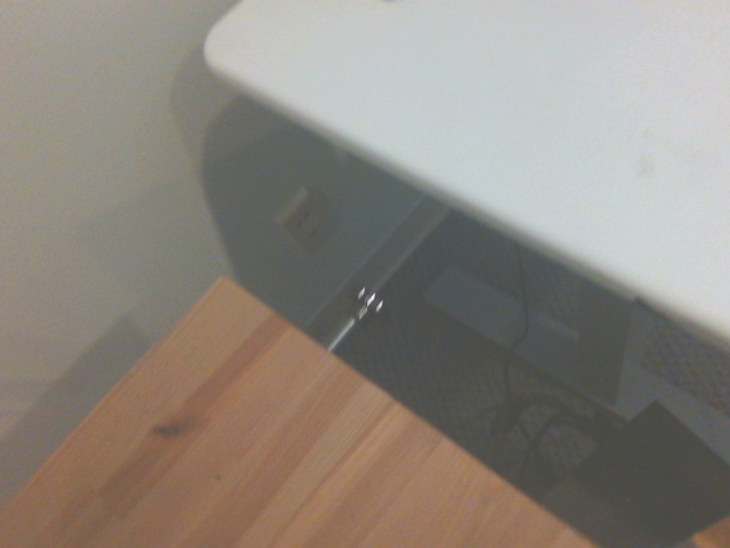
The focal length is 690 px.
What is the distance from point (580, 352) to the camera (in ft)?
3.36

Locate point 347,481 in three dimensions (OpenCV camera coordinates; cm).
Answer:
(-0.9, 12.7, 44.3)

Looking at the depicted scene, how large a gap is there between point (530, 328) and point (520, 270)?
119 millimetres

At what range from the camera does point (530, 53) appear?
1.796 feet

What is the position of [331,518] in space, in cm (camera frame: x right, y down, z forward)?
(-1.9, 14.8, 43.5)

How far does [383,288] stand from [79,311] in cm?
64.0

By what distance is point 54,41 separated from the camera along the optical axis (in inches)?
24.47

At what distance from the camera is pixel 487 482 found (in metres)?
0.42

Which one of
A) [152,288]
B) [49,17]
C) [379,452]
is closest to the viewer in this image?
[379,452]

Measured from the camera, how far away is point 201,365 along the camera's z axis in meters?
0.51

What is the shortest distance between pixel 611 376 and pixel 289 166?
0.56m

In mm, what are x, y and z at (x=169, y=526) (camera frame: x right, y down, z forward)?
(-127, 161, 458)

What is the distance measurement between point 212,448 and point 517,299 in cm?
87.6

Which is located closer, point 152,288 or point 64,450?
point 64,450

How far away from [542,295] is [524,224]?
31.71 inches

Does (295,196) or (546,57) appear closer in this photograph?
(546,57)

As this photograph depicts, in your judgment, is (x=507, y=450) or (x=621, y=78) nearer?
(x=621, y=78)

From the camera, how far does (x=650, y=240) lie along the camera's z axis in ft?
1.47

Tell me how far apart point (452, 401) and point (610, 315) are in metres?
0.41

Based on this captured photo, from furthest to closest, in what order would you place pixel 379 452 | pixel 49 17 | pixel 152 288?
pixel 152 288
pixel 49 17
pixel 379 452

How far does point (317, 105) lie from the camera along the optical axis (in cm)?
57.6

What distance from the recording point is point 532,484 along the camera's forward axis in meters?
1.10

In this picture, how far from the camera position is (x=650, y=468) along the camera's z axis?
0.69 metres
